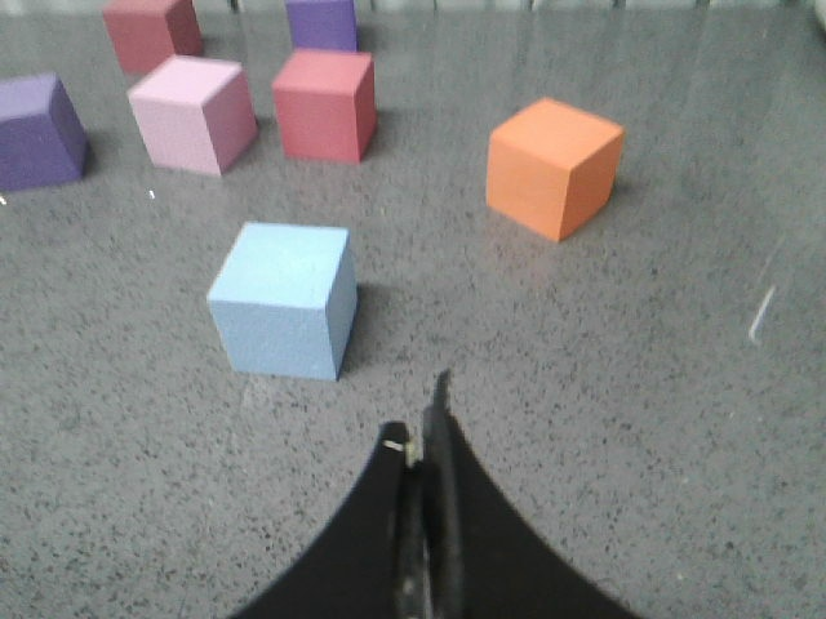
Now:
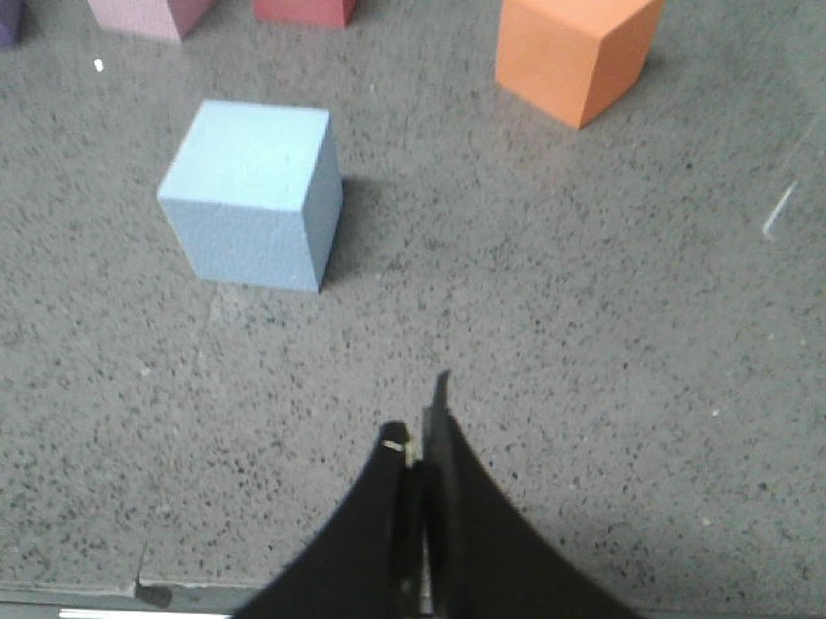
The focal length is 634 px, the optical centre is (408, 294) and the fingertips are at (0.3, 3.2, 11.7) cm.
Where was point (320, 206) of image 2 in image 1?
[339, 306]
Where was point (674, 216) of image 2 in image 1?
[642, 313]
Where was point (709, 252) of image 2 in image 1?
[674, 343]
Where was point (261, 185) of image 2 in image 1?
[291, 288]
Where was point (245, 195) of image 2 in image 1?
[279, 297]
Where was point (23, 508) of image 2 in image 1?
[76, 571]
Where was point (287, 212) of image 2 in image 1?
[313, 309]
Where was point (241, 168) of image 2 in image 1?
[275, 275]
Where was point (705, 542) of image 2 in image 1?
[680, 595]
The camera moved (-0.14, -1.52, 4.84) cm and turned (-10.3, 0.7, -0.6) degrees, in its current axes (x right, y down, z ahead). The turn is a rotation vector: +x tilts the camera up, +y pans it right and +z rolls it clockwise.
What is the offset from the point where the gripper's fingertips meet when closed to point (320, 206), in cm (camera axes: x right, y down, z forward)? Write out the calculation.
In image 1: (339, 306)
Lens distortion: small
With the camera's turn undone = (339, 306) rotated by (10.3, -0.7, 0.6) degrees = (331, 190)
Parallax in y = 190 − 206 = -16 px
Pixels from centre = 190 − 294 = -104 px
Depth = (focal length × move down − pixels from centre × move ahead) ÷ parallax = (634 × (-1.52) − (-104) × 4.84) ÷ (-16) = (-963.68 − (-503.36)) ÷ (-16) = -460.32 ÷ (-16) = 28.8 cm
Right of the camera = (x − centre x) × depth ÷ focal length = (320 − 408) × 28.8 ÷ 634 = -4.0 cm
Down from the camera = (y − centre y) × depth ÷ focal length = (206 − 294) × 28.8 ÷ 634 = -4.0 cm
From the fingertips = (right, down, depth) − fingertips = (-4.0, -4.0, 28.8) − (0.3, 3.2, 11.7) = (-4.3, -7.2, 17.1) cm
Between the fingers? no
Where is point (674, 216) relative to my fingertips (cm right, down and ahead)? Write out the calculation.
In image 1: (642, 313)
Lens distortion: small
With the camera's turn undone = (642, 313) rotated by (10.3, -0.7, 0.6) degrees = (636, 201)
Parallax in x = 636 − 674 = -38 px
Pixels from centre = 636 − 408 = 228 px
Depth = (focal length × move right − pixels from centre × move ahead) ÷ parallax = (634 × (-0.14) − 228 × 4.84) ÷ (-38) = (-88.76 − 1103.52) ÷ (-38) = -1192.28 ÷ (-38) = 31.4 cm
Right of the camera = (x − centre x) × depth ÷ focal length = (674 − 408) × 31.4 ÷ 634 = 13.2 cm
Down from the camera = (y − centre y) × depth ÷ focal length = (216 − 294) × 31.4 ÷ 634 = -3.9 cm
From the fingertips = (right, down, depth) − fingertips = (13.2, -3.9, 31.4) − (0.3, 3.2, 11.7) = (12.9, -7.1, 19.7) cm
Between the fingers? no
